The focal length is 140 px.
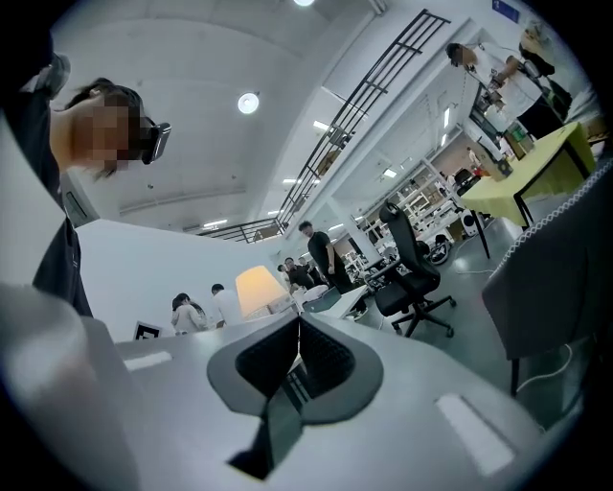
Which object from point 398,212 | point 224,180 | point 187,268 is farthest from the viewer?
point 224,180

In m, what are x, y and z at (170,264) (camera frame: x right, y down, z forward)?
(-2.110, 0.341, 1.820)

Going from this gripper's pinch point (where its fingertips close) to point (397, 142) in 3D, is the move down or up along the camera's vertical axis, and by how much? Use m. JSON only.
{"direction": "up", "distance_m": 2.527}

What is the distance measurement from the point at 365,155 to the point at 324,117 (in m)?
3.122

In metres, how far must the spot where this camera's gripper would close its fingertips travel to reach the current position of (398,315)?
1.894

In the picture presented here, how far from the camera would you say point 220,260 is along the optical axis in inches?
92.99

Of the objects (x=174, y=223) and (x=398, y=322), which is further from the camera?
(x=174, y=223)

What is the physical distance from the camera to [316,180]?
3.938 m

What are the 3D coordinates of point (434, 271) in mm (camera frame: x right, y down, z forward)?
(984, 218, 857)

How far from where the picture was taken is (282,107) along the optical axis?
343.4 cm

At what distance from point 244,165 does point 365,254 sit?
17.265 feet

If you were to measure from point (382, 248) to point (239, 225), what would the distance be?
14.348 ft

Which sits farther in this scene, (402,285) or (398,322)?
(398,322)

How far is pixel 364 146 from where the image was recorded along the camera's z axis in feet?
8.132

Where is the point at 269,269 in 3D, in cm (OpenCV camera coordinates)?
(-65.6, 53.6, 279.7)

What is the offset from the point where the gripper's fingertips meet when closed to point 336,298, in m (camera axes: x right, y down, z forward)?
(0.211, 0.285, 0.725)

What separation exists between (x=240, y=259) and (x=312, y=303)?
2128 mm

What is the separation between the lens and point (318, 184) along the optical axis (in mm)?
3490

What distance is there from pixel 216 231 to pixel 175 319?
11.558 ft

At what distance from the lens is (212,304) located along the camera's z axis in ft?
6.104

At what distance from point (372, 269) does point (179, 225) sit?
7826mm

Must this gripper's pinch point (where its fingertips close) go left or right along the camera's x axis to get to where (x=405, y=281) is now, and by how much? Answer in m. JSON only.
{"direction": "right", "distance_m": 0.729}

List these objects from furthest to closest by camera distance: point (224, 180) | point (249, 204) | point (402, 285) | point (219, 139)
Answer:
point (249, 204), point (224, 180), point (219, 139), point (402, 285)

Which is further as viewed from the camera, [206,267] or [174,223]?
[174,223]

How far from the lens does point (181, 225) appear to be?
5637mm

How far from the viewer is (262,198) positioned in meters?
5.945

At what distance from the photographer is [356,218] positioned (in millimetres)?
3439
